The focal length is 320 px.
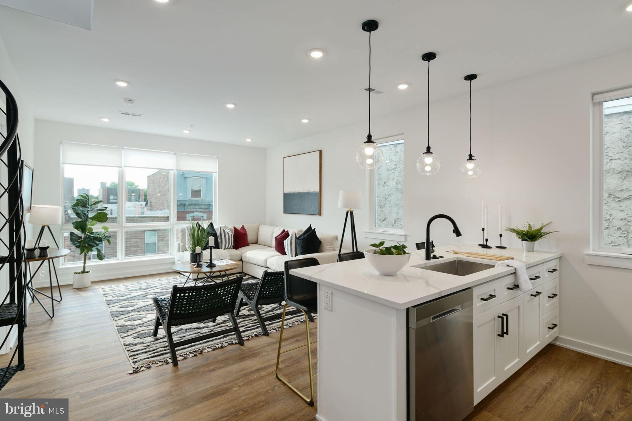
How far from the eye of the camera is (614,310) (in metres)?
2.77

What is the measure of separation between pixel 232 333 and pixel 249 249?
9.28 feet

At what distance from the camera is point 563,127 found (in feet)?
9.90

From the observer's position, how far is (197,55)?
9.23ft

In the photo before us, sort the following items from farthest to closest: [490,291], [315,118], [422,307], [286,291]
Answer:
[315,118] → [286,291] → [490,291] → [422,307]

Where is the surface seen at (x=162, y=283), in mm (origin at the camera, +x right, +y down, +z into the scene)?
(-2567, 1230, 5316)

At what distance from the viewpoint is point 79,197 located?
5152 millimetres

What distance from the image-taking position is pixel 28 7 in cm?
216

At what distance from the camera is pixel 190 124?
523 cm

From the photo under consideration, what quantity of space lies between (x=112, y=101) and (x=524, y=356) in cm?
519

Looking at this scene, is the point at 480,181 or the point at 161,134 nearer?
the point at 480,181

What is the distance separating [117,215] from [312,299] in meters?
4.90

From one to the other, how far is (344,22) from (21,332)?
9.92 ft

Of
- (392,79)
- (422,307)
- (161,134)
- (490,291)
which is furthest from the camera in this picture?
(161,134)

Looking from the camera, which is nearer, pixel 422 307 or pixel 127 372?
pixel 422 307

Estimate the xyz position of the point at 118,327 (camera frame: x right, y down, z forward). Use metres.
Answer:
(-2.17, 1.29, 3.50)

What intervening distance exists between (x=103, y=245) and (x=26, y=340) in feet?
9.23

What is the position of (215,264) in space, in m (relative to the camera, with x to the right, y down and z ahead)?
(-1.42, 0.77, 4.52)

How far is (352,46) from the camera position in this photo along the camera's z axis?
265 cm

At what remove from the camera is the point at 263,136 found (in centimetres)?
618

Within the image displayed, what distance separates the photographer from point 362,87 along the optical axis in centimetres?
357

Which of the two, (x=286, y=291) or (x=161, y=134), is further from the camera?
(x=161, y=134)

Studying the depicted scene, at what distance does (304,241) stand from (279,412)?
3.04m
